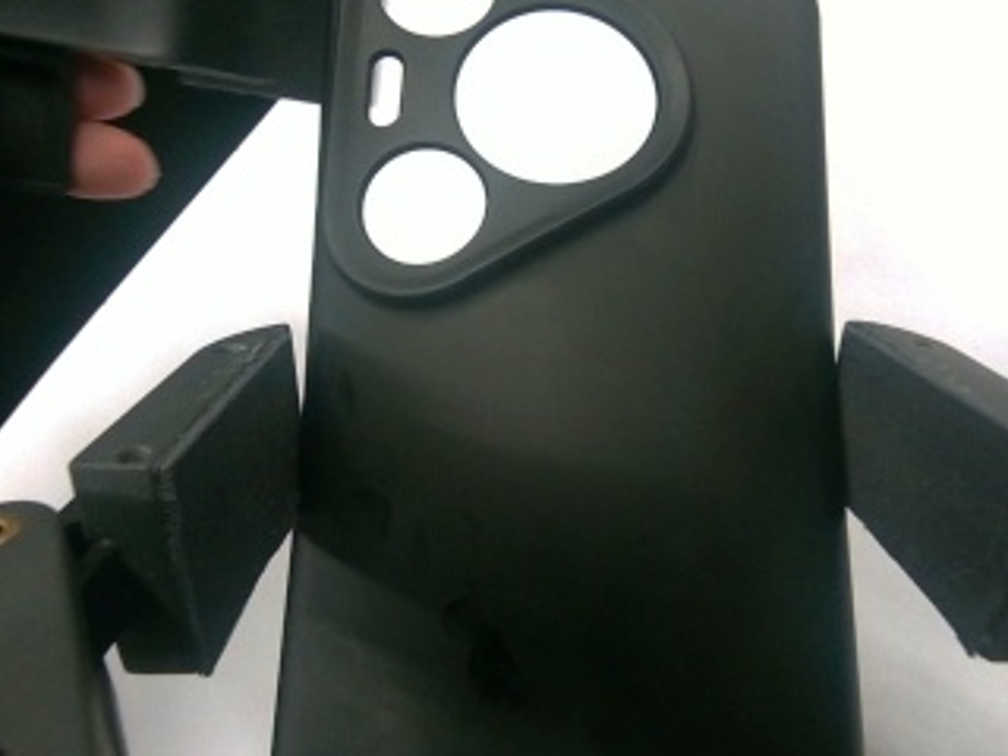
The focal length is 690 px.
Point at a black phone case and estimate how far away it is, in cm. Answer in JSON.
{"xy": [568, 587], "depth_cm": 8.4}
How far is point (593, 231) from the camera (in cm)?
9.1
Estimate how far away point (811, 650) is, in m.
0.083
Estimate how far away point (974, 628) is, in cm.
7.3
